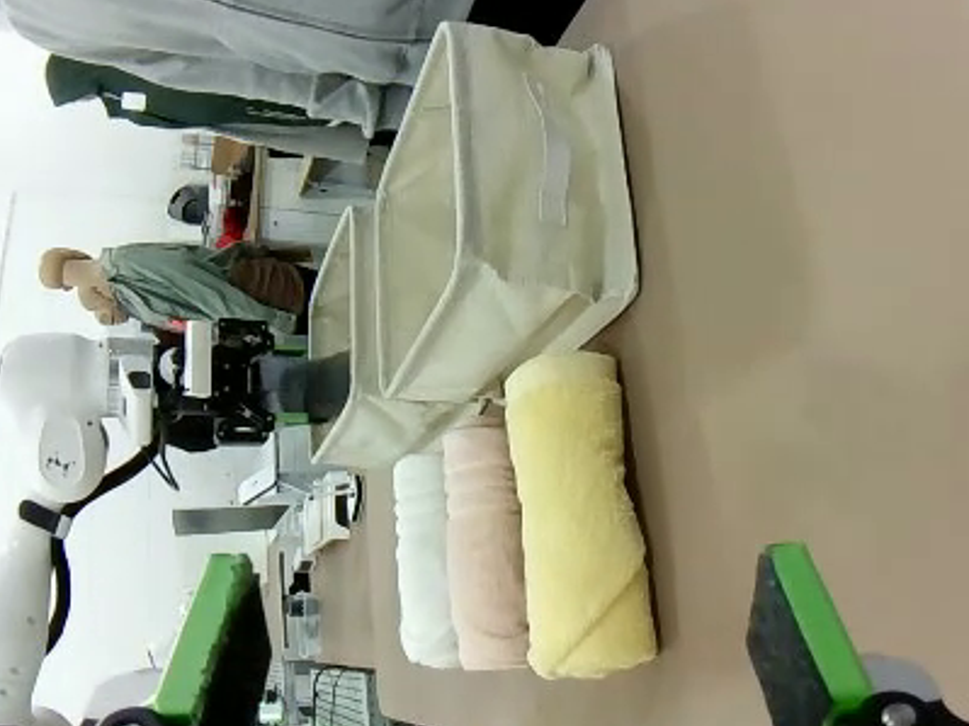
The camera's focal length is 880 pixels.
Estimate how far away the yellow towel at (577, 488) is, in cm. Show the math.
Real span ≈ 20.8 cm
Opposite edges: (565, 356), (595, 675)
Span in the image = sqrt((595 - 565)^2 + (675 - 356)^2) = 320 px
Distance = focal length * real span / span in the image = 880 * 20.8 / 320 = 57.2 cm
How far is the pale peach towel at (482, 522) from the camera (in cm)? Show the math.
Real span ≈ 20.8 cm
Opposite edges: (476, 419), (491, 669)
Span in the image = sqrt((491 - 476)^2 + (669 - 419)^2) = 250 px
Distance = focal length * real span / span in the image = 880 * 20.8 / 250 = 73.2 cm
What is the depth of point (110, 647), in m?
4.213
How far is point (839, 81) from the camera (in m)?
0.416
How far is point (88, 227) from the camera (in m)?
5.217
